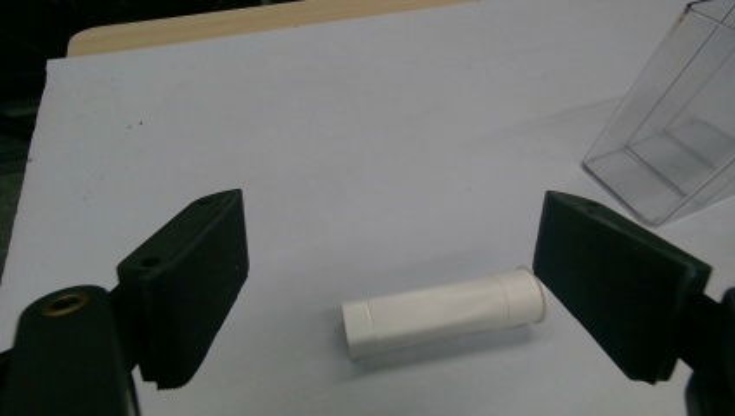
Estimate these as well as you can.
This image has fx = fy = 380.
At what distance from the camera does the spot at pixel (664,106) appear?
0.212 m
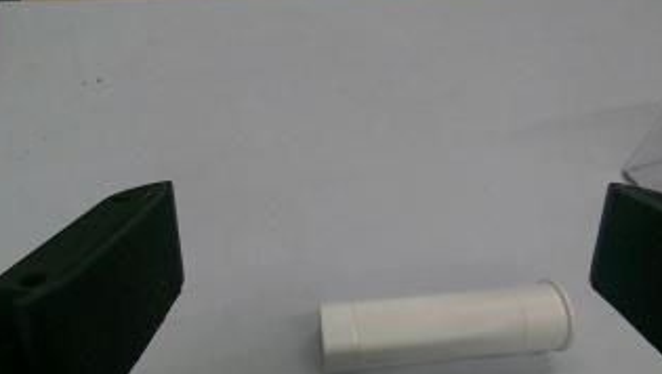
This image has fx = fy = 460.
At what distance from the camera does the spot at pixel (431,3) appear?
0.369 m
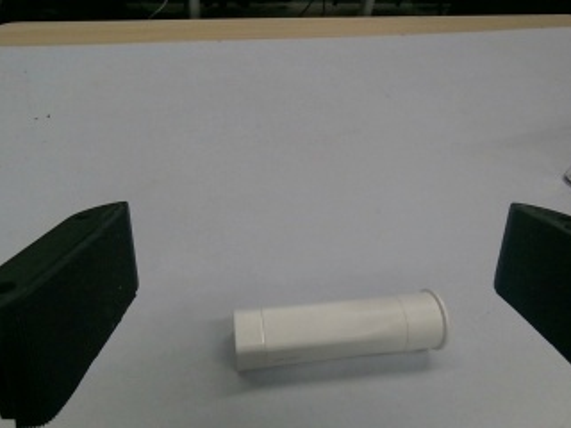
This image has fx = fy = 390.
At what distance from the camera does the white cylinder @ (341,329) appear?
0.158 m
